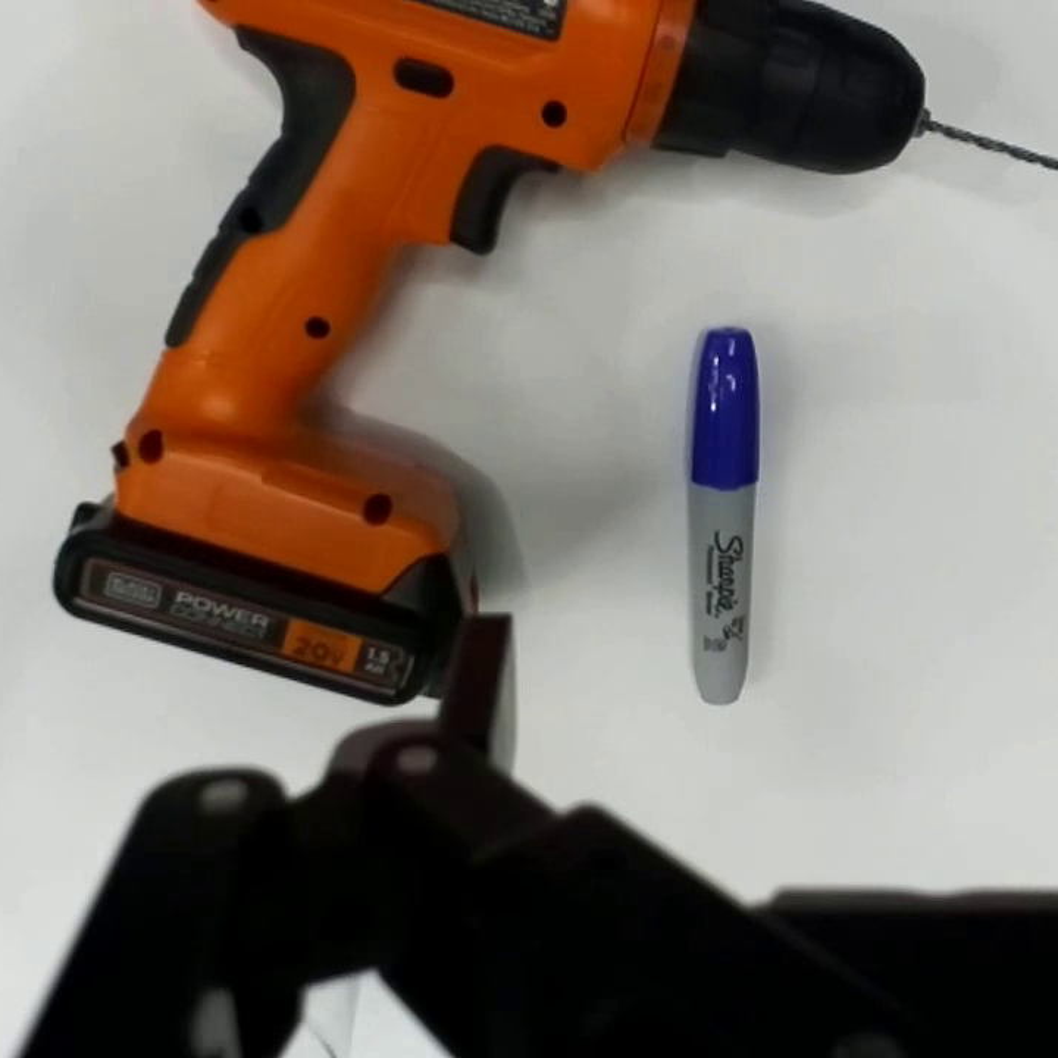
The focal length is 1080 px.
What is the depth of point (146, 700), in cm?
38.5
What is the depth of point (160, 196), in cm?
32.1
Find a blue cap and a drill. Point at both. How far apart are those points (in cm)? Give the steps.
Blue cap: pixel (725, 445), depth ≈ 33.8 cm
Drill: pixel (268, 553), depth ≈ 29.7 cm
Gap across the image ≈ 13.5 cm
Depth gap = 33.8 - 29.7 = 4.1 cm
Distance = sqrt(gap across the image^2 + depth gap^2) = sqrt(13.5^2 + 4.1^2) = 14.1 cm
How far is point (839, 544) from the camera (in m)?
0.374
